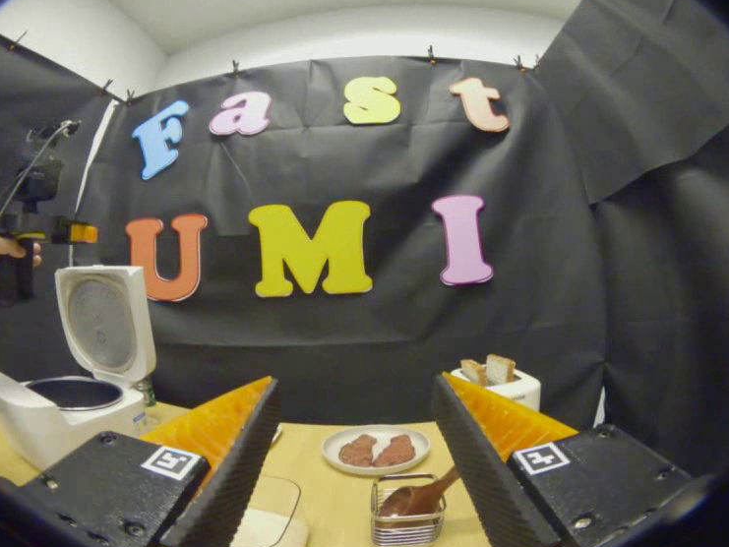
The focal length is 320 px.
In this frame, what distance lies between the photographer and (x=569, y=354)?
803 mm

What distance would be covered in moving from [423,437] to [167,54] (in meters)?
2.979

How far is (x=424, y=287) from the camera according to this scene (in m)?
0.931

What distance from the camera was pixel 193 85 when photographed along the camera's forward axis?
0.932m

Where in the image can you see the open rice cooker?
[59,389]

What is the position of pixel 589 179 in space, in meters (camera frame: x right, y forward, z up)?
(0.760, 0.808, 0.337)

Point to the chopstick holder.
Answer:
(406,526)

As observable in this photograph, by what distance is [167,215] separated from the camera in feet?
2.908

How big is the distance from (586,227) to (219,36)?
8.611 ft

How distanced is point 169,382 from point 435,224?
1.019 metres

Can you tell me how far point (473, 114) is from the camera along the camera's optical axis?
95.0 cm

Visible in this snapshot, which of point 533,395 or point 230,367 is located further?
point 230,367

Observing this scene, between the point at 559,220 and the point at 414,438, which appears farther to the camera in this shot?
the point at 559,220

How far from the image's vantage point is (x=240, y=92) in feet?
3.141

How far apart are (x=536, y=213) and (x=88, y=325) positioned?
123.6 centimetres

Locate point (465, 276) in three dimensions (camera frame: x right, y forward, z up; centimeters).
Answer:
(30.2, 91.3, -1.4)

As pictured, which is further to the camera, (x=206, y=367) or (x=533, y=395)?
(x=206, y=367)

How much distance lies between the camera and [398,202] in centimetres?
94.3

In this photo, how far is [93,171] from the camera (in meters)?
0.832
